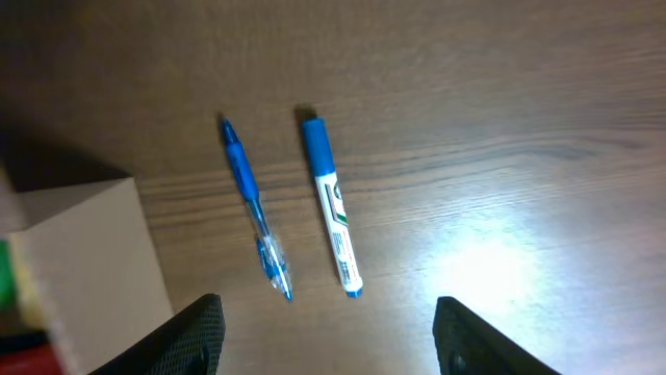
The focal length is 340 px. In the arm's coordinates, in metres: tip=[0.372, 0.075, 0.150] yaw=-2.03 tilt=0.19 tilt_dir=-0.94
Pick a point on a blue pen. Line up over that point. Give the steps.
Blue pen: at (274, 264)
Where the gripper would land: (312, 182)
Error right in the picture ≈ -0.029 m
Error up in the picture ≈ -0.062 m
Picture right, in the arm's axes = (cos(yaw), sin(yaw)) = (cos(-2.03), sin(-2.03)) = (-0.443, -0.896)
Picture up, in the arm's axes = (-sin(yaw), cos(yaw)) = (0.896, -0.443)
Move = error right × picture right + error up × picture up = -0.029 × (-0.443, -0.896) + (-0.062) × (0.896, -0.443) = (-0.043, 0.053) m
Target = tip + move = (0.372, 0.075) + (-0.043, 0.053) = (0.329, 0.128) m
Length of the move = √((-0.043)² + 0.053²) = 0.068 m
Lined up already (within 0.02 m)? 0.068 ≥ 0.02, so no
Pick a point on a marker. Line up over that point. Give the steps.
Marker: at (317, 145)
Where the gripper would land: (312, 182)
Error right in the picture ≈ 0.004 m
Error up in the picture ≈ 0.026 m
Picture right, in the arm's axes = (cos(yaw), sin(yaw)) = (cos(-2.03), sin(-2.03)) = (-0.443, -0.896)
Picture up, in the arm's axes = (-sin(yaw), cos(yaw)) = (0.896, -0.443)
Move = error right × picture right + error up × picture up = 0.004 × (-0.443, -0.896) + 0.026 × (0.896, -0.443) = (0.022, -0.015) m
Target = tip + move = (0.372, 0.075) + (0.022, -0.015) = (0.394, 0.060) m
Length of the move = √(0.022² + (-0.015)²) = 0.027 m
Lined up already (within 0.02 m)? 0.027 ≥ 0.02, so no
